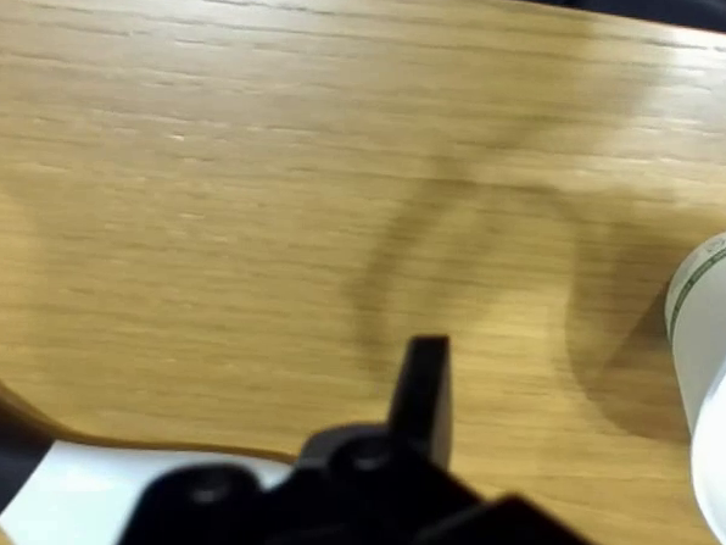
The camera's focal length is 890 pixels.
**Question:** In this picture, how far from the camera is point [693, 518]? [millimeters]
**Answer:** It's roughly 337 millimeters from the lens.

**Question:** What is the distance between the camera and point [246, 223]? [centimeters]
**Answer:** The depth is 32.2 centimeters.

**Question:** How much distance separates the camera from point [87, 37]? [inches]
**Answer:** Roughly 12.2 inches.

